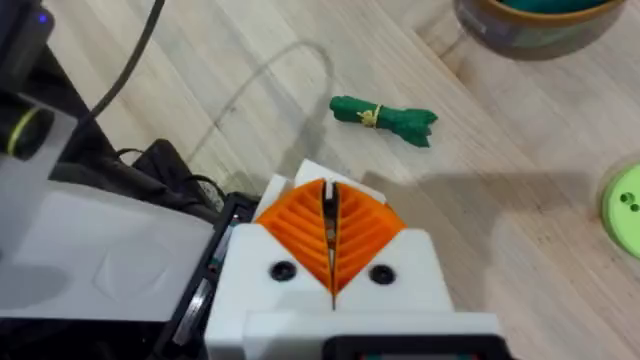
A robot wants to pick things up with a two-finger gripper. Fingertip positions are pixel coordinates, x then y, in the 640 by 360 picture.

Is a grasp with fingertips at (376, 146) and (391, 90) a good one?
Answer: Yes

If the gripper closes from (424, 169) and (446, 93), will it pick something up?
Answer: No

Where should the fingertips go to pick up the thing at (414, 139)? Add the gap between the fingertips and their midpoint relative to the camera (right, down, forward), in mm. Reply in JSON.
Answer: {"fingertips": [[377, 139], [387, 97]], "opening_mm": 43, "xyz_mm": [58, -56, 365]}

